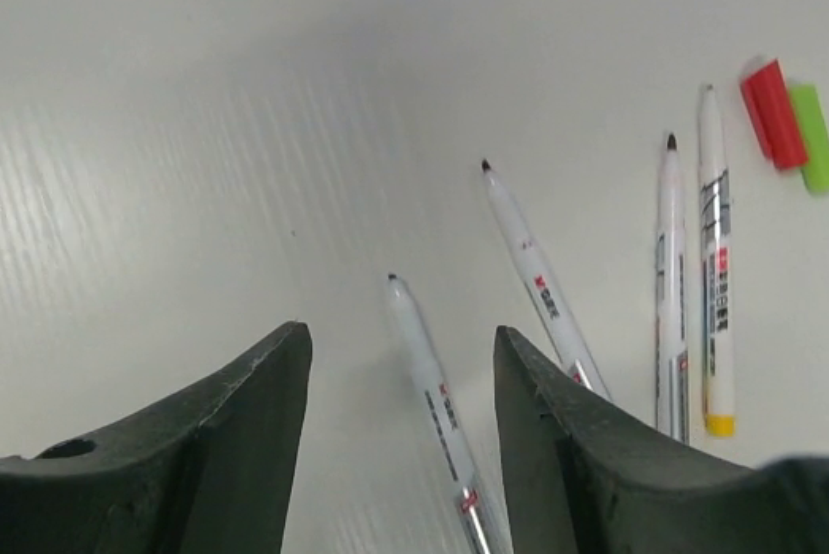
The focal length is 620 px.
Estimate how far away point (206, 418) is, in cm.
8.9
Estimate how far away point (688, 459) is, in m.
0.080
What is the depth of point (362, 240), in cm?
20.7
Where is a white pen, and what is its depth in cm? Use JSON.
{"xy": [715, 191], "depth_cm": 22.8}
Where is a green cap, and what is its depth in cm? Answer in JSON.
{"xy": [820, 173], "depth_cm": 23.8}
